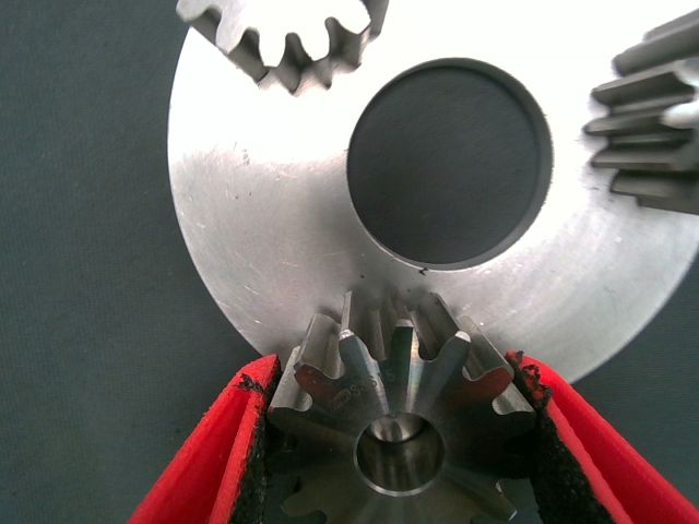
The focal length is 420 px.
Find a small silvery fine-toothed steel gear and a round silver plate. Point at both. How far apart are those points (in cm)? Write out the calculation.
Small silvery fine-toothed steel gear: pixel (399, 404), depth ≈ 7.4 cm
Round silver plate: pixel (280, 245), depth ≈ 10.7 cm
Offset across the image ≈ 4.0 cm
Depth offset = 10.7 - 7.4 = 3.3 cm
Straight-line distance = √(offset across the image² + depth offset²) = √(4.0² + 3.3²) = 5.2 cm
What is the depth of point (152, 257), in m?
0.115
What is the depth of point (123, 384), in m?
0.123
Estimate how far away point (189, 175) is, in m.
0.103
